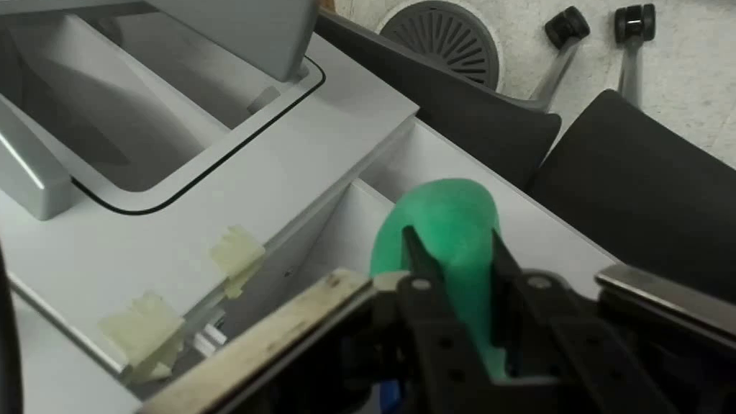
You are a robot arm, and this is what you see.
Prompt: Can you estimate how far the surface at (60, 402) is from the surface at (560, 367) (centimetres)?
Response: 14.2 centimetres

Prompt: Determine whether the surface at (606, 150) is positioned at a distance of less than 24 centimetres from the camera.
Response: No

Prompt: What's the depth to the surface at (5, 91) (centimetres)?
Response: 36.0 centimetres

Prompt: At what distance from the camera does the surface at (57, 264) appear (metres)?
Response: 0.187 metres

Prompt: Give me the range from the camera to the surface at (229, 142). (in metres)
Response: 0.282 metres

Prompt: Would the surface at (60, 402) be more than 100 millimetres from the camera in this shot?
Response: Yes

